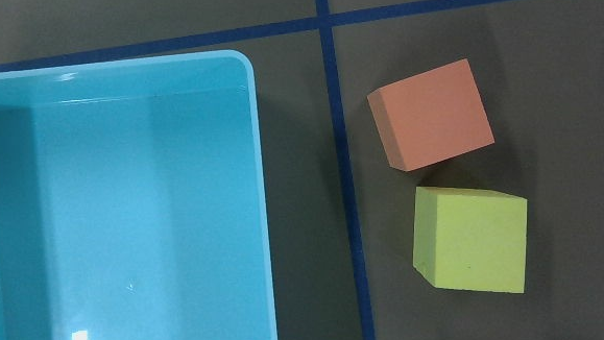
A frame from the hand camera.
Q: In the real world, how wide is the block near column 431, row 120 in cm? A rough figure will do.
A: I'd estimate 8 centimeters.
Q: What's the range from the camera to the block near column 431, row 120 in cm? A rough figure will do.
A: It's about 33 centimeters away.
